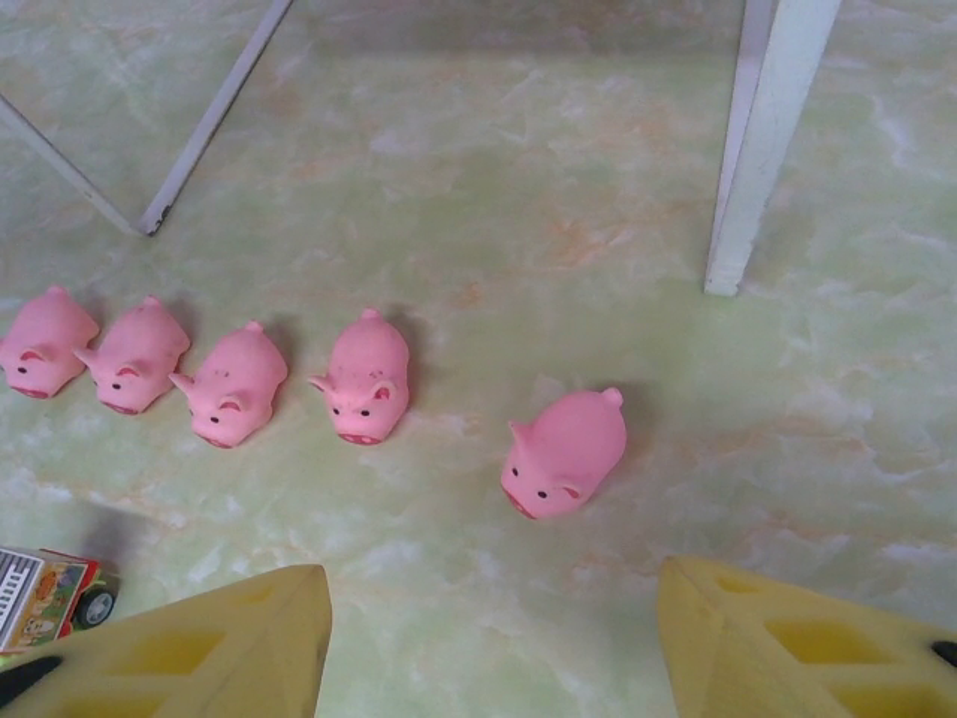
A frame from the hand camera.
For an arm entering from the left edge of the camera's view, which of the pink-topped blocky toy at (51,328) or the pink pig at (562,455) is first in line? The pink-topped blocky toy.
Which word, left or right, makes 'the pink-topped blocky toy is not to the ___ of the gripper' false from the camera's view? Left.
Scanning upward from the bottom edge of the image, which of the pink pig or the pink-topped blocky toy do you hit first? The pink pig.
